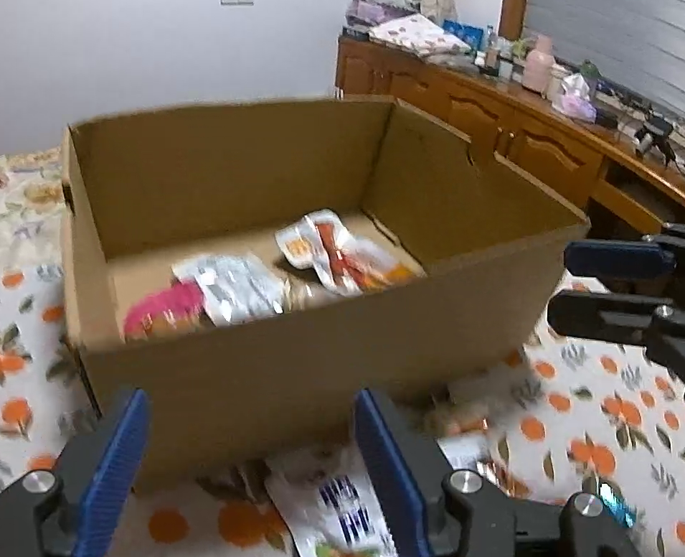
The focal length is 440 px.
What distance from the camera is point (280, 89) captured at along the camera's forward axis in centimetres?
216.3

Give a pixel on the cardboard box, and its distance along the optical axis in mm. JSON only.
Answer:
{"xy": [314, 370], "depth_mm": 188}

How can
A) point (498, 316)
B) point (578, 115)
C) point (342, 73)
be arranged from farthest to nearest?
1. point (342, 73)
2. point (578, 115)
3. point (498, 316)

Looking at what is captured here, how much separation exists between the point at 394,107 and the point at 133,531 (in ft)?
1.331

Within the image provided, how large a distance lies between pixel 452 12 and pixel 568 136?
106.4cm

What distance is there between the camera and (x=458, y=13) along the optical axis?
1.898 m

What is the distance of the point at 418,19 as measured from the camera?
6.077ft

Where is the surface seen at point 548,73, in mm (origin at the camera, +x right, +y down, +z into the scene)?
(856, -790, 1485)

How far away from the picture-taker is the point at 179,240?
1.220ft

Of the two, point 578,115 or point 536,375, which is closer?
point 536,375

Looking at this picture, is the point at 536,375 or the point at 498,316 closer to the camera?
the point at 498,316

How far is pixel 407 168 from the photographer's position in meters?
0.407

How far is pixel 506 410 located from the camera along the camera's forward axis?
289mm

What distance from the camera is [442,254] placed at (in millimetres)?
385

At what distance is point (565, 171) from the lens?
52.04 inches

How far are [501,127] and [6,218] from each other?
1.592 meters

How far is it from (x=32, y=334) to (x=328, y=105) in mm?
311

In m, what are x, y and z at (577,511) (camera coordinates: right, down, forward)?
(0.048, 0.043, 0.068)
